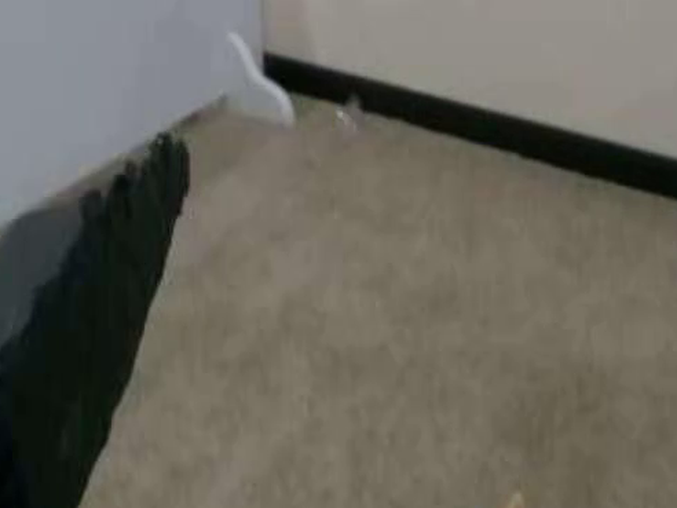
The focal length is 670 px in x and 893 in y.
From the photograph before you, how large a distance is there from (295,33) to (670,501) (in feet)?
3.02

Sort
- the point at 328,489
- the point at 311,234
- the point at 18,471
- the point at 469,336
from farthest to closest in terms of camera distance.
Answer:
1. the point at 311,234
2. the point at 469,336
3. the point at 328,489
4. the point at 18,471

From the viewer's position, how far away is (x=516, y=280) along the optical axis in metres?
0.85

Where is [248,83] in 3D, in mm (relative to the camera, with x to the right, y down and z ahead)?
(-160, -233, 1219)

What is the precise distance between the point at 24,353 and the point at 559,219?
943 millimetres

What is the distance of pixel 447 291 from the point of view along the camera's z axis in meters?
0.84

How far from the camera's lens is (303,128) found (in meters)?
1.19

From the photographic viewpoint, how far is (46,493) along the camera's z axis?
84 mm

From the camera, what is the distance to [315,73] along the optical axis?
1.27 metres

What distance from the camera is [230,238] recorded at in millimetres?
927

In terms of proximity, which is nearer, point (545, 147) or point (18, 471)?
point (18, 471)

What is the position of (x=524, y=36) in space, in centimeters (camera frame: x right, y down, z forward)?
(29.9, -26.1, 103.4)

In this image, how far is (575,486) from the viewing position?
614 millimetres

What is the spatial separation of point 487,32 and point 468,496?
641 millimetres

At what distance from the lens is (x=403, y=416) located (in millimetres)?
685

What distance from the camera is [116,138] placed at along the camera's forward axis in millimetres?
1044

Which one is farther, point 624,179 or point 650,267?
point 624,179

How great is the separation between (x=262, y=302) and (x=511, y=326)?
0.30 metres

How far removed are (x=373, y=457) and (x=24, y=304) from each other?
0.59 m

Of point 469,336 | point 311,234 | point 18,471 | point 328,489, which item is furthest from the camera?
point 311,234

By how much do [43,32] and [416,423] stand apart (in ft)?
2.03

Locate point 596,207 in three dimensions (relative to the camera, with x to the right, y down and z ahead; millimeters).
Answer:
(388, -52, 976)

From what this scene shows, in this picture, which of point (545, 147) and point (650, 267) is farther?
point (545, 147)
